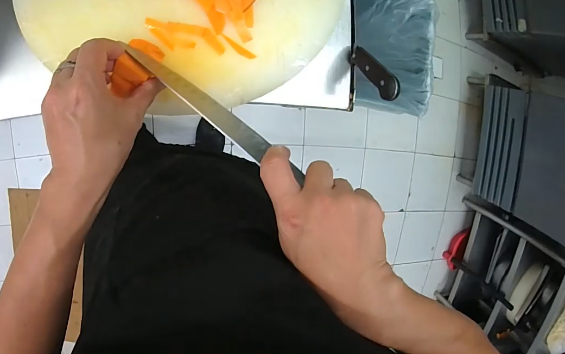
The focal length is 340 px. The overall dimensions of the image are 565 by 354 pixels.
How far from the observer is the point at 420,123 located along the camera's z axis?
1484mm

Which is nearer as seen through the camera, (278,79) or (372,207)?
(372,207)

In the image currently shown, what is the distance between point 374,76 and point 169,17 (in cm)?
25.6

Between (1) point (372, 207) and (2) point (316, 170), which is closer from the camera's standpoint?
(1) point (372, 207)

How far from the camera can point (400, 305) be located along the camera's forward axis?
0.250 m

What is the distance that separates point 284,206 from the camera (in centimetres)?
26.1

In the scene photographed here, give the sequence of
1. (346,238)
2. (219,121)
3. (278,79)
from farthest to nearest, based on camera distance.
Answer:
(278,79) → (219,121) → (346,238)

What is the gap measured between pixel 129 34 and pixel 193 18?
0.066 metres

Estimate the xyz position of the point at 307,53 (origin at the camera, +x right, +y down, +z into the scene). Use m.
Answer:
(0.032, -0.133, 0.346)

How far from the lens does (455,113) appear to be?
1.533 meters

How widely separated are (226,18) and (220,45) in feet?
0.099

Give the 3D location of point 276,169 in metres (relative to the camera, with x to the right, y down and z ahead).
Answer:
(-0.004, -0.006, 0.267)

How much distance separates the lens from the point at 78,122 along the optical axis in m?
0.213

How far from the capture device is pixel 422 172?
152.5cm

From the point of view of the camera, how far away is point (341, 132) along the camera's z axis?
137.5cm

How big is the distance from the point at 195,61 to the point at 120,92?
0.267ft

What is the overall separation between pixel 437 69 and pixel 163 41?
1493 millimetres

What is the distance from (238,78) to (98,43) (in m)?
0.147

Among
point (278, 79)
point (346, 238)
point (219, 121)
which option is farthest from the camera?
point (278, 79)

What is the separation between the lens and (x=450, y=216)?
1624 mm

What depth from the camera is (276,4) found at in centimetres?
32.2

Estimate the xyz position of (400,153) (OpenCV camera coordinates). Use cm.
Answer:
(54.6, -12.3, 147.1)

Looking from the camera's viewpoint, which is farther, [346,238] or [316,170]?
[316,170]
